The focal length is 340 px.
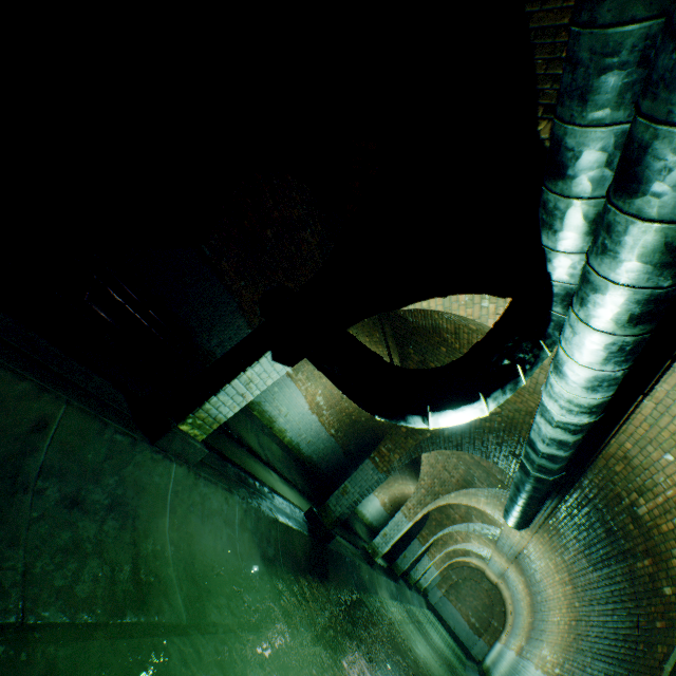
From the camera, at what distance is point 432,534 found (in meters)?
14.9

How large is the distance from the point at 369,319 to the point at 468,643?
89.4 ft

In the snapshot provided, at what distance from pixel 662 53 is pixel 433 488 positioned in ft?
38.6

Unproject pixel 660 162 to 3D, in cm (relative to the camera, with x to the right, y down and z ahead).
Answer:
(167, -91, 175)

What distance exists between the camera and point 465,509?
14258 millimetres

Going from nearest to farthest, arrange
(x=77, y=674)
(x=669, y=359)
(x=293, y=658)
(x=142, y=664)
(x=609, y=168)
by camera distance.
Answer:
1. (x=77, y=674)
2. (x=142, y=664)
3. (x=609, y=168)
4. (x=669, y=359)
5. (x=293, y=658)

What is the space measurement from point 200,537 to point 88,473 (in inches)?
55.4

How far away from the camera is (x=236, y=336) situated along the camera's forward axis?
941 cm

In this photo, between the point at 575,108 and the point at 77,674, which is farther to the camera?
the point at 575,108

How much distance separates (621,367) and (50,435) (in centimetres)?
443

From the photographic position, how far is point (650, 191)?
1857mm

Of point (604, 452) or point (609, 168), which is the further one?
point (604, 452)

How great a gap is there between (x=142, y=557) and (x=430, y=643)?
54.1 feet

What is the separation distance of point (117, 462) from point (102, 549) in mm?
662

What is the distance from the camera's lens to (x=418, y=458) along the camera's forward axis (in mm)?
15922

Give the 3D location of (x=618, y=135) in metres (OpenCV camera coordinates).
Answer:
(1.78, -1.29, 2.15)

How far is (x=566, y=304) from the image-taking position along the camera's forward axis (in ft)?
10.4

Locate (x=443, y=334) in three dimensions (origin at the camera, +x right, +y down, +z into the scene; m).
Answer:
(2.08, -0.07, 6.69)

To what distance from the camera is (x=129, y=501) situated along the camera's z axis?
2.69 metres

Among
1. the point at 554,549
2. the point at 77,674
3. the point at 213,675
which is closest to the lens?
the point at 77,674

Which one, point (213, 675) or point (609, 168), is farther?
point (213, 675)

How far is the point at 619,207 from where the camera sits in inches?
81.0

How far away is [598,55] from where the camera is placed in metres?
1.93
